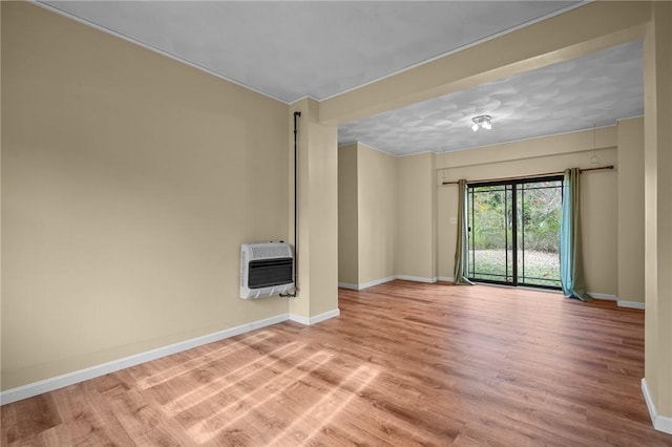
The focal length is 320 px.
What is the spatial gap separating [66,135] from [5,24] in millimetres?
766

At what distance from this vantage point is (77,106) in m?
2.50

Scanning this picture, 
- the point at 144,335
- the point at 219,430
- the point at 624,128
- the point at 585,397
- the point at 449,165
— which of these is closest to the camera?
the point at 219,430

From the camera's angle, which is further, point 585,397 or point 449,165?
point 449,165

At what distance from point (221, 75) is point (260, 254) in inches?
77.1

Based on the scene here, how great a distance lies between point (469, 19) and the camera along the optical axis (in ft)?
8.20

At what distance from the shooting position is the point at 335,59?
309 centimetres

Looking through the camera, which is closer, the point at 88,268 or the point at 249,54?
the point at 88,268

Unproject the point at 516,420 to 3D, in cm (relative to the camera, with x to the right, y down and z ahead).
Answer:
(112, 123, 201)

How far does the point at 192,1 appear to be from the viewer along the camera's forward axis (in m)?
2.30

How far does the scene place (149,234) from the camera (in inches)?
113

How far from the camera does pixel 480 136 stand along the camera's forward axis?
5.73 metres

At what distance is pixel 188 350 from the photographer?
3111 millimetres

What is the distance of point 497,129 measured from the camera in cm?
529

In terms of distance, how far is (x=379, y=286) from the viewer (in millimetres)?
6453

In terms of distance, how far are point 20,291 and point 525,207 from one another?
701 cm

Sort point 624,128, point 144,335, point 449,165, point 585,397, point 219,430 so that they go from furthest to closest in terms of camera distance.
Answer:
point 449,165 → point 624,128 → point 144,335 → point 585,397 → point 219,430

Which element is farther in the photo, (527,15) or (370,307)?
(370,307)

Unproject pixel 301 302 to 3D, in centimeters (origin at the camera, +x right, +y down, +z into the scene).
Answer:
(-43, 99, 405)

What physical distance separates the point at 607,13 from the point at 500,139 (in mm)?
3815

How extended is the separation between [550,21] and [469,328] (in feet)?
10.1

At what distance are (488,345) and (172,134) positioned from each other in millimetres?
3726

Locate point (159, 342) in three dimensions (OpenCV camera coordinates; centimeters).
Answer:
(-161, 109, 294)
